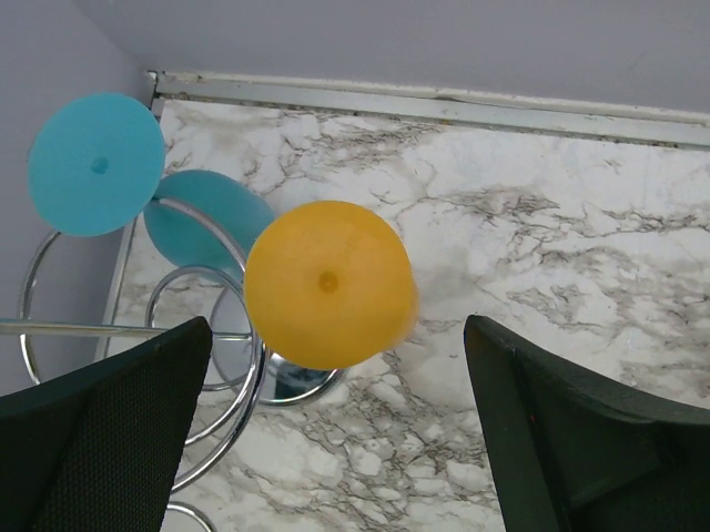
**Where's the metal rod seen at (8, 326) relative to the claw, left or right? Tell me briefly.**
Should be left.

